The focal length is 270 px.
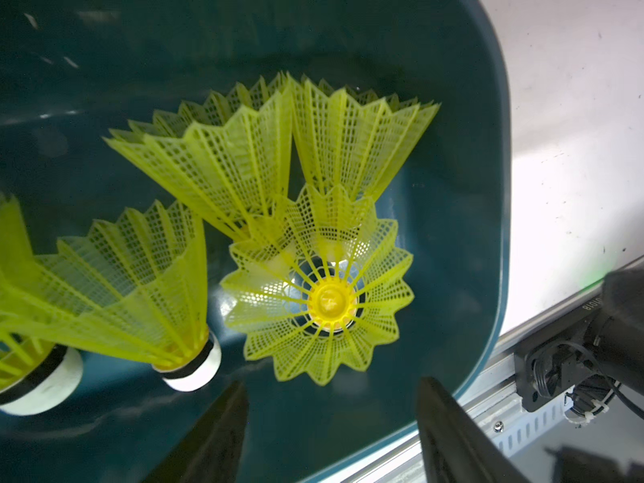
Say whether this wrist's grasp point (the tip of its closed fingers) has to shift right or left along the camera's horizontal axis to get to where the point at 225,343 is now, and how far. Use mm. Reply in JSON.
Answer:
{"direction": "left", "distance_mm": 58}

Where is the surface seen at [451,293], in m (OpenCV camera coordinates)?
(0.068, 0.025, 0.138)

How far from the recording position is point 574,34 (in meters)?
0.166

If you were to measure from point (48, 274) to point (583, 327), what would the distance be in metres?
0.356

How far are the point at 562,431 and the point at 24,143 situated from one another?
1.462 ft

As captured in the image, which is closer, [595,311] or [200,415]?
[200,415]

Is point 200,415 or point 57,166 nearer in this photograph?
point 57,166

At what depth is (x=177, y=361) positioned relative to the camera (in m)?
0.120

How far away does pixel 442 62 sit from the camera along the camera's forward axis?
3.71 inches

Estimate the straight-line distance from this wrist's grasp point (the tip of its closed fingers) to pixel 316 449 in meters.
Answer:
0.037

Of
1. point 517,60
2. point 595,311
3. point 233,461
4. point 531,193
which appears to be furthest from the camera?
point 595,311

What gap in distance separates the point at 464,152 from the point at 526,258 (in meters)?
0.144

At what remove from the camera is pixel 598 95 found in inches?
7.20

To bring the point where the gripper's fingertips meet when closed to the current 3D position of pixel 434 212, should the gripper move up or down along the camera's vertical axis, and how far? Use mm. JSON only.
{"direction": "up", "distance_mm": 64}

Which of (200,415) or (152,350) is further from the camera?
(200,415)

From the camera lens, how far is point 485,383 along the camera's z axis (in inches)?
8.81

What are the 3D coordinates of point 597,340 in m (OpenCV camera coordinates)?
(0.241, 0.081, 0.224)

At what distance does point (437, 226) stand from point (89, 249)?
16.0cm

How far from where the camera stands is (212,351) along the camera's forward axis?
13.3cm

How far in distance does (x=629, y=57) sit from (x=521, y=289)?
6.88 inches

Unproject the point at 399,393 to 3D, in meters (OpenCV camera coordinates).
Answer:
(0.037, 0.067, 0.127)

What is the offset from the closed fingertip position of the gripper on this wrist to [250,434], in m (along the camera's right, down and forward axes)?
(-0.038, 0.033, 0.030)

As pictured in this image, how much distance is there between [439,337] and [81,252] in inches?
6.57

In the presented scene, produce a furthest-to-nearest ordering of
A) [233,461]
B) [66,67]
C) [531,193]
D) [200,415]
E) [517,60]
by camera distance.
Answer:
1. [531,193]
2. [517,60]
3. [200,415]
4. [66,67]
5. [233,461]

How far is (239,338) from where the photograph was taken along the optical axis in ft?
0.505

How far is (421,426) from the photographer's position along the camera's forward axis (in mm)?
96

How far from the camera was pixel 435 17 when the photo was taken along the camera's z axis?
0.084 m
